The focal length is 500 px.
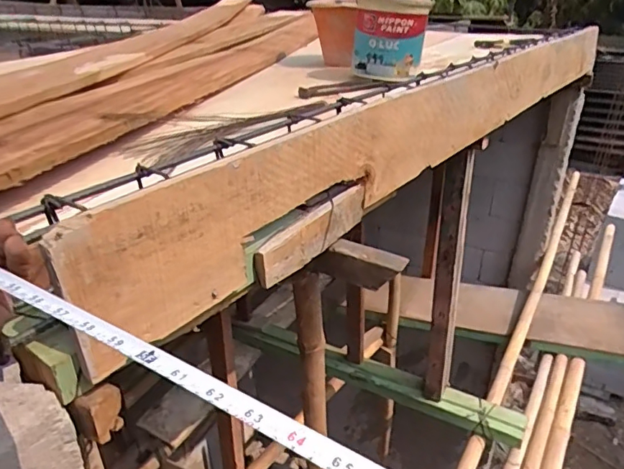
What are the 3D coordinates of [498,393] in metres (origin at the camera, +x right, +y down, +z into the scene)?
(0.725, 0.619, 1.961)

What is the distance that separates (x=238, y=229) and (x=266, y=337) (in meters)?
1.80

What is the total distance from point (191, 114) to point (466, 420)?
1436 millimetres

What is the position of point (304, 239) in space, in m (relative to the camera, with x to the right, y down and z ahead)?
(-0.011, 0.007, 0.739)

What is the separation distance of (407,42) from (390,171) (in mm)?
541

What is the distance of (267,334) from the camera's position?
235.4 cm

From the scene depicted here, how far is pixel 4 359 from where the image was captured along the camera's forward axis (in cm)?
48.2

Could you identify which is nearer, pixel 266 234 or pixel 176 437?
pixel 266 234

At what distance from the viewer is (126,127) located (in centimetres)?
81.7

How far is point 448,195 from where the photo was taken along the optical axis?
4.807 ft

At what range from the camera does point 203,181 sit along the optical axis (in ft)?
1.82

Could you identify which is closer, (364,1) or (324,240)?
(324,240)

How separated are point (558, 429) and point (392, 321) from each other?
86.1 cm

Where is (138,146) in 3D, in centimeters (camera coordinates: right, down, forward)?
(-28.1, -14.2, 81.6)

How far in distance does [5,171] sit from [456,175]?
3.774 feet

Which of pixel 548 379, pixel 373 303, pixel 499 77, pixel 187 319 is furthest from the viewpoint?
pixel 373 303

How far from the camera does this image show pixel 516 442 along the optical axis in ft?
5.75

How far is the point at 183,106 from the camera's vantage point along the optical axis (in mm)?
1018

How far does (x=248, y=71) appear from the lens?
1.41m

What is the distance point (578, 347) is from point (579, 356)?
0.285 feet

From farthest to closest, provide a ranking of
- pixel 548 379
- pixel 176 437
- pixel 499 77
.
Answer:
1. pixel 548 379
2. pixel 176 437
3. pixel 499 77

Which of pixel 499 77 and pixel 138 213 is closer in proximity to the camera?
pixel 138 213

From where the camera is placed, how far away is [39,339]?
0.51m
